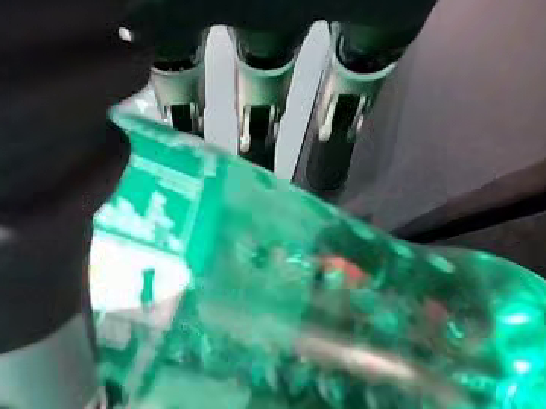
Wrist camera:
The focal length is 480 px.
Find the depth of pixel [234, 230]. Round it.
The depth is 0.10 m.
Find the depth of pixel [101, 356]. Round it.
The depth is 0.09 m.
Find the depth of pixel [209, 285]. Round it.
The depth is 0.10 m.
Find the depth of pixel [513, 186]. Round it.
The depth is 0.15 m.
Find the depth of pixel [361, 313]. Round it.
The depth is 0.10 m.
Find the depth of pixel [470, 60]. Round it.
The depth is 0.19 m.
